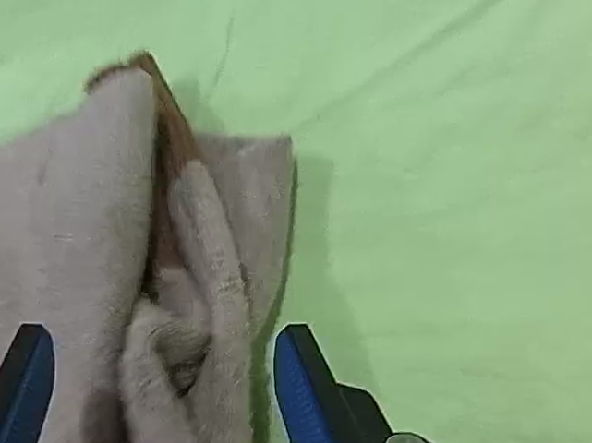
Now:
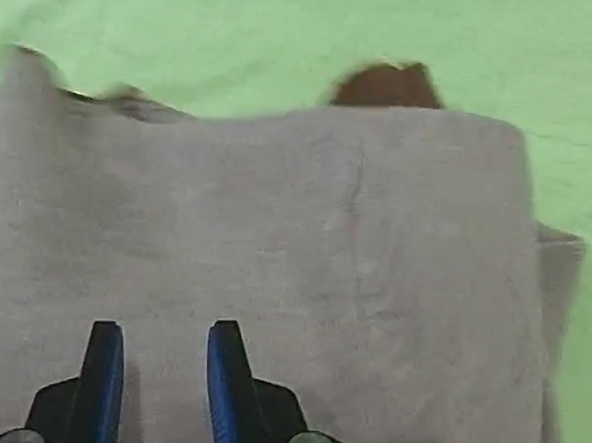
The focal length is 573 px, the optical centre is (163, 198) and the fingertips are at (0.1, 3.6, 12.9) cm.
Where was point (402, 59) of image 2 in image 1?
[131, 54]
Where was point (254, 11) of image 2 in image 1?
[57, 55]
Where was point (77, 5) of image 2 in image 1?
out of view
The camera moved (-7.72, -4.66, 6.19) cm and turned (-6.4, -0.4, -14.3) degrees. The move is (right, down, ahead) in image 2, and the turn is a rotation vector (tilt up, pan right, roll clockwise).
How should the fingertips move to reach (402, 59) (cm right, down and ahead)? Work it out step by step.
Same point in image 1: (131, 54)
Lens distortion: too large to triangulate
Depth by eye ≈ 20.9 cm
Right of the camera ≈ 9.5 cm
Down from the camera ≈ -5.5 cm
From the fingertips = (right, down, depth) − fingertips = (9.5, -5.5, 20.9) − (0.1, 3.6, 12.9) = (9.4, -9.1, 8.0) cm
Is that point where the fingertips would close? no
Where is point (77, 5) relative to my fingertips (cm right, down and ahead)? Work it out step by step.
Same point in image 1: out of view, so can't triangulate
Depth by eye ≈ 32.3 cm
Right of the camera ≈ -5.1 cm
Down from the camera ≈ -11.5 cm
From the fingertips = (right, down, depth) − fingertips = (-5.1, -11.5, 32.3) − (0.1, 3.6, 12.9) = (-5.2, -15.1, 19.4) cm
Is that point where the fingertips would close? no
